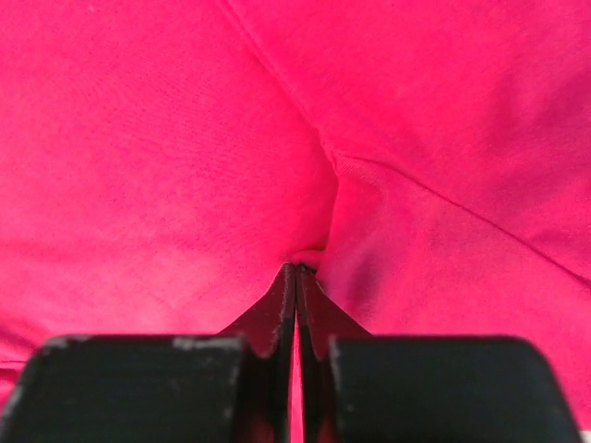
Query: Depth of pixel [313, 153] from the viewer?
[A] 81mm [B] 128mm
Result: [B]
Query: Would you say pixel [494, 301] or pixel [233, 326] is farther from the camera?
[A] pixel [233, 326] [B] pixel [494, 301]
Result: [B]
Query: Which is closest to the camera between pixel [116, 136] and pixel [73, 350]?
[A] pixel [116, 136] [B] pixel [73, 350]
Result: [B]
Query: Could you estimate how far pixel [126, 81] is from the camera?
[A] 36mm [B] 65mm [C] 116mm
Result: [C]
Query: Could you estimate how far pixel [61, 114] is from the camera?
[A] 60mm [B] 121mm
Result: [B]
